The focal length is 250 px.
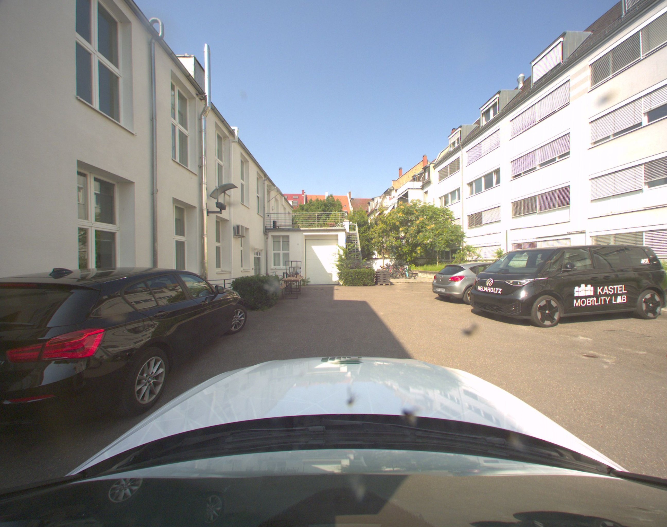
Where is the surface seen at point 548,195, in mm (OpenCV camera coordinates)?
(16084, -4996, 19082)

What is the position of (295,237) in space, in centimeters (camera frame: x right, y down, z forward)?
(-303, -170, 1789)

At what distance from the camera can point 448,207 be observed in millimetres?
23967

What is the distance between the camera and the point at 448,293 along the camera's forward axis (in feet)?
29.3

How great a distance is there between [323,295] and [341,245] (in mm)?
7189

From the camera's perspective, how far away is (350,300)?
31.7 ft

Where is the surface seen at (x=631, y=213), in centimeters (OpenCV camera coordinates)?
(1392, -227, 1183)

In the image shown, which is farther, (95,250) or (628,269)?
(628,269)

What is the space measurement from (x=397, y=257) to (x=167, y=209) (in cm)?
2247

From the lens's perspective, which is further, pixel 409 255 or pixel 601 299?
pixel 409 255

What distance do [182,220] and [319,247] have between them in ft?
34.3

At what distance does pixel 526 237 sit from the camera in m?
17.6

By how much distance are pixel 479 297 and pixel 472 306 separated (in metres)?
0.49

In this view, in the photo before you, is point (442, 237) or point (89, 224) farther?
point (442, 237)

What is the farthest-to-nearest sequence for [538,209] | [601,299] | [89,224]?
[538,209] > [601,299] > [89,224]

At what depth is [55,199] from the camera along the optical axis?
4483 millimetres

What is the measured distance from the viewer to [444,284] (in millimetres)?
9183

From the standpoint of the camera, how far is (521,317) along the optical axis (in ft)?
18.8

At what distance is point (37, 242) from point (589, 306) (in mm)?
11279

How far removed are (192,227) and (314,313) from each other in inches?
222

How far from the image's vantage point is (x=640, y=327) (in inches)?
214

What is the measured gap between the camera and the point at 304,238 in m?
17.9

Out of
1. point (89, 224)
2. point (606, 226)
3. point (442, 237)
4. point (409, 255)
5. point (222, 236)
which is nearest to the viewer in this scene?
point (89, 224)
